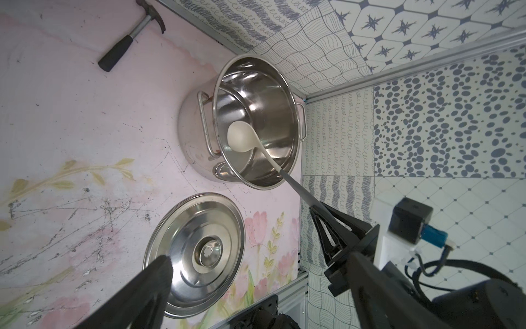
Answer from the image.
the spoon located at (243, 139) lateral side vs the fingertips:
left
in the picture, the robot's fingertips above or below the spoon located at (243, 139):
below
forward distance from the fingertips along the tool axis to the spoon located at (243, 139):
338 mm
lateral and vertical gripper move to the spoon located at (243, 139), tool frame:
36 mm left, 65 mm down
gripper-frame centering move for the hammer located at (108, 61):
271 mm left, 88 mm up
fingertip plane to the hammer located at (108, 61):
307 mm
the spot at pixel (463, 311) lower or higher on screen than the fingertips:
lower
